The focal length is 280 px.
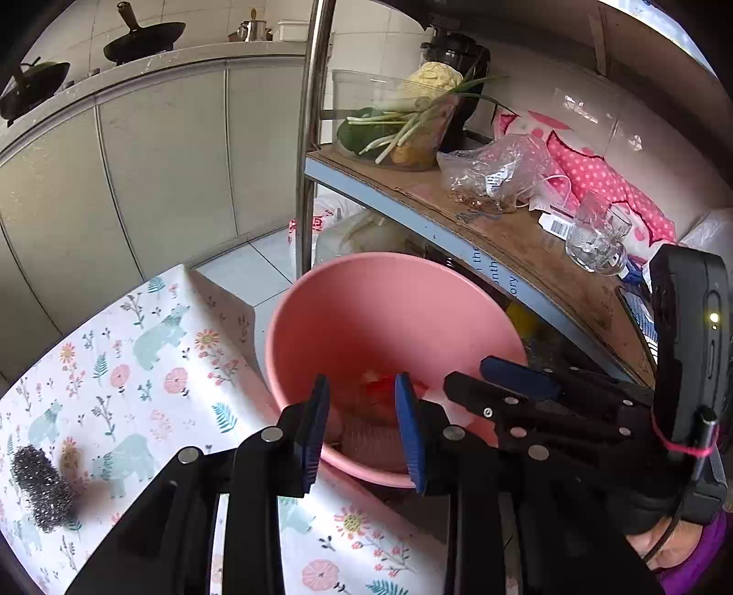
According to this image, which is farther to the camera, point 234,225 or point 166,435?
point 234,225

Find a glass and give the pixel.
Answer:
(596, 238)

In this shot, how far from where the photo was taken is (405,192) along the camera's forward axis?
1.166 ft

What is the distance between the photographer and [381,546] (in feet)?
0.39

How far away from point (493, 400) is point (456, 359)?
0.20 m

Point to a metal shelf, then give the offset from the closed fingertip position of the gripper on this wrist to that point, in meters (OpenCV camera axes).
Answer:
(527, 238), offset (0.210, -0.128, 0.180)

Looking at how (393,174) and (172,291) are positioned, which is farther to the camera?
(393,174)

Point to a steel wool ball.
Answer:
(41, 490)

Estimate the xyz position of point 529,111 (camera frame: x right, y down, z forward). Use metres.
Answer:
(0.348, -0.420, 0.405)

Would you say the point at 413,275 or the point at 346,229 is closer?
the point at 413,275

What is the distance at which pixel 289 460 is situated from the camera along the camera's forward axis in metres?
0.07

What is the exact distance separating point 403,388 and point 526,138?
13.03 inches

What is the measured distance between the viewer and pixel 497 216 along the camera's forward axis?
0.34 metres

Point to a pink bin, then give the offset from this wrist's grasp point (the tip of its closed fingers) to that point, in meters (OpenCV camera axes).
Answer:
(394, 311), offset (0.036, -0.034, 0.197)

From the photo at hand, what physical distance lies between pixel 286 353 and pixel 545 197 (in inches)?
17.53

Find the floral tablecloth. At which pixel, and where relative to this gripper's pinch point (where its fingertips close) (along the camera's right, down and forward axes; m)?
(138, 366), offset (-0.184, 0.010, 0.042)

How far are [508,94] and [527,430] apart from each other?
0.69 metres

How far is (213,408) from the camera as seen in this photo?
0.547 feet

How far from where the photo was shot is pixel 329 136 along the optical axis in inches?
17.37

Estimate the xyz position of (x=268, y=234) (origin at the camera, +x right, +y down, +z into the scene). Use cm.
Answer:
(-38.9, -31.7, 108.0)

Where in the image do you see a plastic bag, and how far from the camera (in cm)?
(500, 174), 28.5 cm

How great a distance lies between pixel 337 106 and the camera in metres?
0.36

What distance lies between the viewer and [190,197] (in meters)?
0.72
